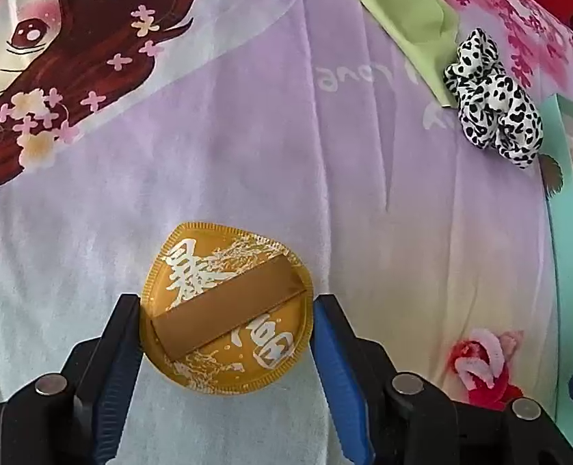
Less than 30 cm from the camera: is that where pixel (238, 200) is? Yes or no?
yes

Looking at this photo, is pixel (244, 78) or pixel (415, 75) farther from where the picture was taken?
pixel (415, 75)

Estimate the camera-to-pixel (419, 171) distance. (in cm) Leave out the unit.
20.6

